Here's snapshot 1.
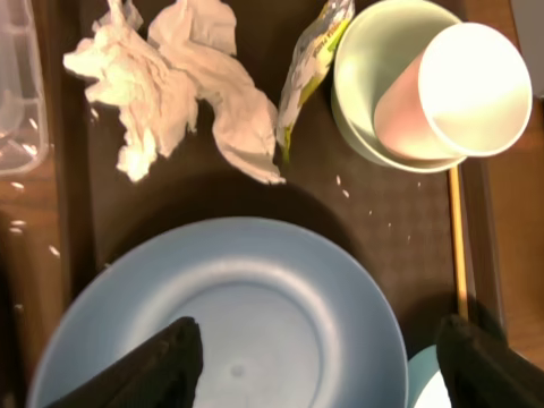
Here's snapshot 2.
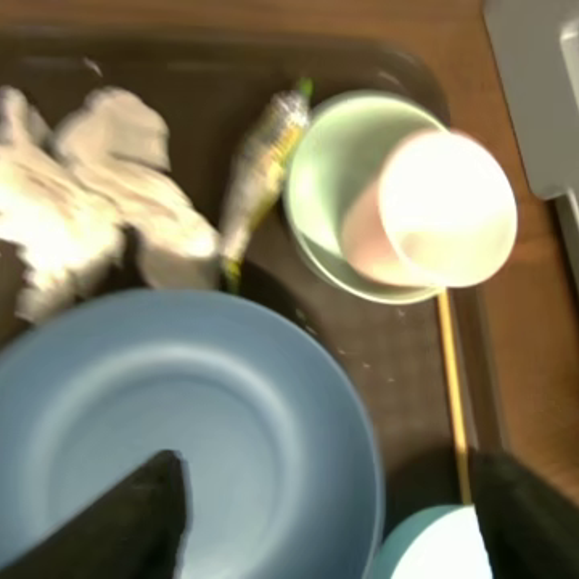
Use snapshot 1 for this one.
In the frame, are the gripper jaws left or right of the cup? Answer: Left.
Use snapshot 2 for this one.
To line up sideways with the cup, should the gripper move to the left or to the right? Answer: Right.
